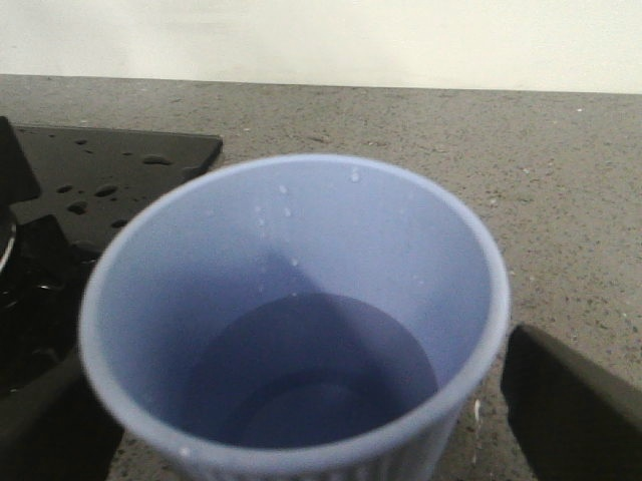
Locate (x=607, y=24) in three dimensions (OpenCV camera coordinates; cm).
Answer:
(19.7, -14.4, 34.6)

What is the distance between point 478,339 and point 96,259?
0.715 feet

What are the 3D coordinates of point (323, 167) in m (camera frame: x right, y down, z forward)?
(0.000, -0.016, 0.129)

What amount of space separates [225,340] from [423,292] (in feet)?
0.191

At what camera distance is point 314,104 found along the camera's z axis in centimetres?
38.3

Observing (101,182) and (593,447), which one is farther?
(101,182)

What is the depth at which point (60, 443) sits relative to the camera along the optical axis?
8.4 centimetres

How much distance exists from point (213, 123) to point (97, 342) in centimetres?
30.0

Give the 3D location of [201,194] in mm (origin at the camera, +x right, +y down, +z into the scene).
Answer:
(-31, -9, 124)

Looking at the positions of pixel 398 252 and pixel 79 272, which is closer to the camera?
pixel 398 252

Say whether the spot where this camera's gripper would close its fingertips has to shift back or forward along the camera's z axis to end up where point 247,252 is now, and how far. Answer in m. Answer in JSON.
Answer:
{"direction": "forward", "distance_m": 0.019}

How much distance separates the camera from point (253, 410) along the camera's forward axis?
0.151 meters

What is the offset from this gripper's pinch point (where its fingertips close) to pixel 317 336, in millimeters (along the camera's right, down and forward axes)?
(-3, 2, 38)

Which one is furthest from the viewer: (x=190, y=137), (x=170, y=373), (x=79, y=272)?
(x=190, y=137)

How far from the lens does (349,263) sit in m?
0.142

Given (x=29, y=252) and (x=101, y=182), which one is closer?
(x=29, y=252)

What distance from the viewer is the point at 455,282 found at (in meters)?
0.112

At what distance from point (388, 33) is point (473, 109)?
3.38 inches

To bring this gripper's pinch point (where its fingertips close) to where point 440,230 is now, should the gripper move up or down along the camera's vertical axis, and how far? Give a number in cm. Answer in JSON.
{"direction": "up", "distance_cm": 3.2}

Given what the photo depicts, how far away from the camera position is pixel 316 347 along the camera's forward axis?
0.156m

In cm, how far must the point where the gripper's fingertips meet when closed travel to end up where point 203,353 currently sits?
3.8

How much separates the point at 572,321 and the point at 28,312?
0.243 meters

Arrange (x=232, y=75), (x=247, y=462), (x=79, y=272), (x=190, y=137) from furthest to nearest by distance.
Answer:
(x=232, y=75)
(x=190, y=137)
(x=79, y=272)
(x=247, y=462)

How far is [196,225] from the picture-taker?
0.406 ft

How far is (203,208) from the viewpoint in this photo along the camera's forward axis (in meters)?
0.124

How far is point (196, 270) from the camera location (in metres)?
0.126

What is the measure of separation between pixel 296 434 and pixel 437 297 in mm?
63
